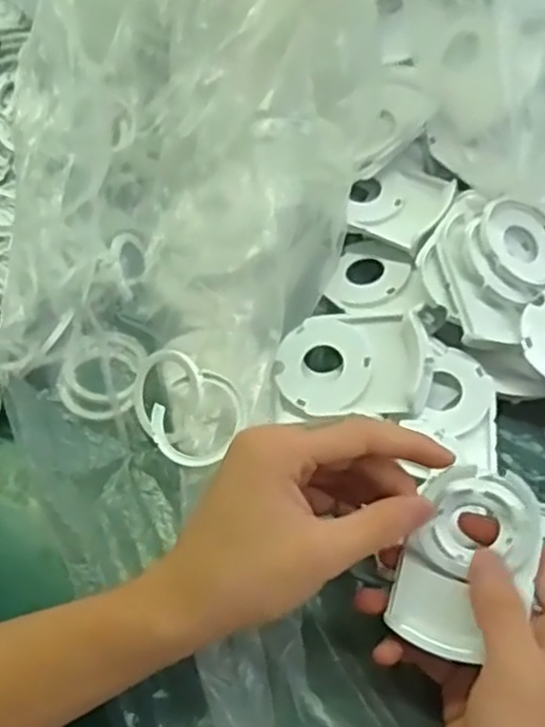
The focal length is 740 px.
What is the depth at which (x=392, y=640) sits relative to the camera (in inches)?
12.78

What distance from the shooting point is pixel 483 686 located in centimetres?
28.6

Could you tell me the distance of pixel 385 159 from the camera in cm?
47.9

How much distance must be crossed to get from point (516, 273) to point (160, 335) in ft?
0.669

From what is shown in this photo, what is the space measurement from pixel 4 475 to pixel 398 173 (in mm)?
305

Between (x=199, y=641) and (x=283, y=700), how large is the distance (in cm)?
6.2

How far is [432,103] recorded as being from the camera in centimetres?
48.6

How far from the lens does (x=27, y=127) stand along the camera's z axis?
1.380ft

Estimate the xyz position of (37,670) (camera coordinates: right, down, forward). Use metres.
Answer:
(-0.093, 0.122, 0.274)

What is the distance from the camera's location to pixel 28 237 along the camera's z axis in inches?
15.99

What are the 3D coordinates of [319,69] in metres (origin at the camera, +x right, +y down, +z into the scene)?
(0.025, -0.167, 0.453)

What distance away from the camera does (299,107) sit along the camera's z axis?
0.446 m

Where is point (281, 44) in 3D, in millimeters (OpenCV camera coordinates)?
(3, -182, 455)

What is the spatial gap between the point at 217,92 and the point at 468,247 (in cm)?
17.0

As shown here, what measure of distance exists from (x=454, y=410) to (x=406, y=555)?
0.108 metres

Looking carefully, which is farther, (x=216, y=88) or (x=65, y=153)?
(x=216, y=88)

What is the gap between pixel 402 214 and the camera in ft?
1.570

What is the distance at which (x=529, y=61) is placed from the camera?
18.56 inches

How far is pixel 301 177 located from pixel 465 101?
0.116 m

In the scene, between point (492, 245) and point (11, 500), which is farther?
point (492, 245)
